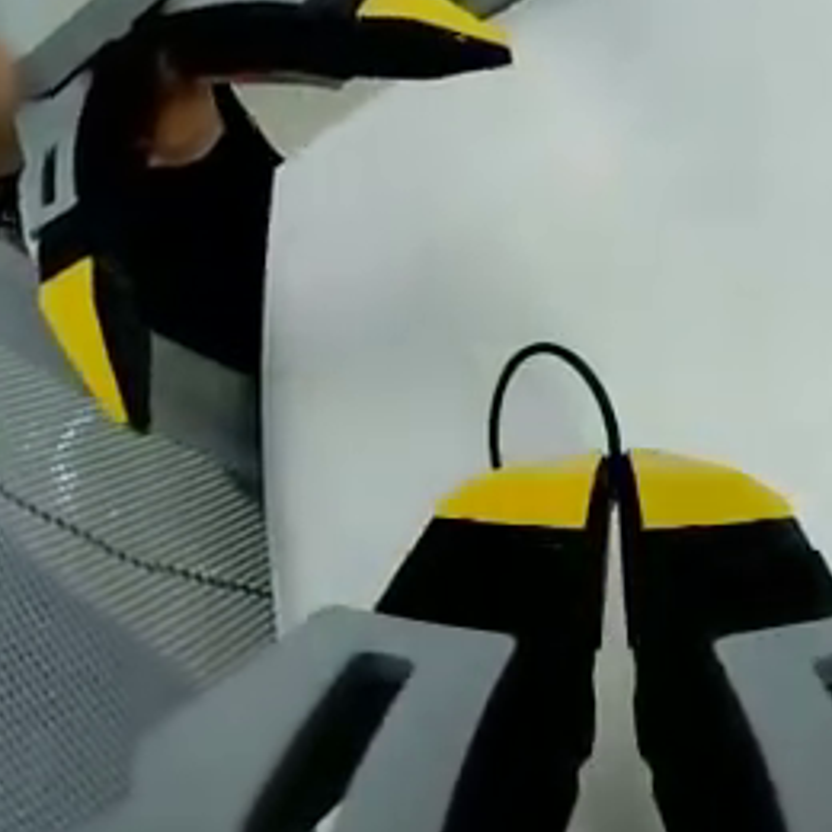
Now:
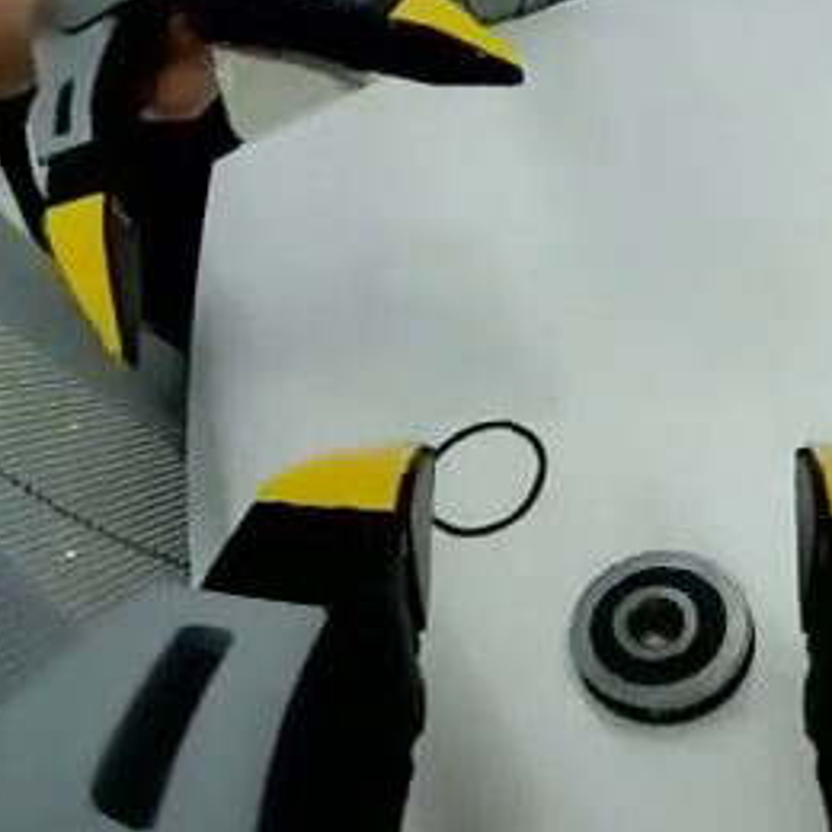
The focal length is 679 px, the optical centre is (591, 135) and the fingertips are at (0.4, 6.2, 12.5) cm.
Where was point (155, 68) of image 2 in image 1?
[150, 112]
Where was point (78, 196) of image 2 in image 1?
[68, 266]
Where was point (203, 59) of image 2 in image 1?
[198, 91]
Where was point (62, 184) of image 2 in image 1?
[51, 256]
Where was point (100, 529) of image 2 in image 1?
[174, 579]
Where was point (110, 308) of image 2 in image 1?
[110, 376]
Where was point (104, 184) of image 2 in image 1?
[92, 247]
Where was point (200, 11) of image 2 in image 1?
[178, 45]
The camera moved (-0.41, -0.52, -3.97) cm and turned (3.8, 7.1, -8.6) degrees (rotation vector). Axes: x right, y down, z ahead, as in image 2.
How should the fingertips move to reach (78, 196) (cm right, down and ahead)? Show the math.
Same point in image 1: (68, 266)
Lens distortion: too large to triangulate
Depth ≈ 14.7 cm
Right of the camera ≈ -14.1 cm
Down from the camera ≈ 1.7 cm
Offset = (right, down, depth) - fingertips = (-14.1, 1.7, 14.7) - (0.4, 6.2, 12.5) = (-14.5, -4.5, 2.2) cm
Is that point where the fingertips would close? no
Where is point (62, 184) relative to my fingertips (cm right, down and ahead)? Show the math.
Same point in image 1: (51, 256)
Lens distortion: too large to triangulate
Depth ≈ 14.8 cm
Right of the camera ≈ -14.9 cm
Down from the camera ≈ 1.4 cm
Offset = (right, down, depth) - fingertips = (-14.9, 1.4, 14.8) - (0.4, 6.2, 12.5) = (-15.3, -4.8, 2.3) cm
Is that point where the fingertips would close? no
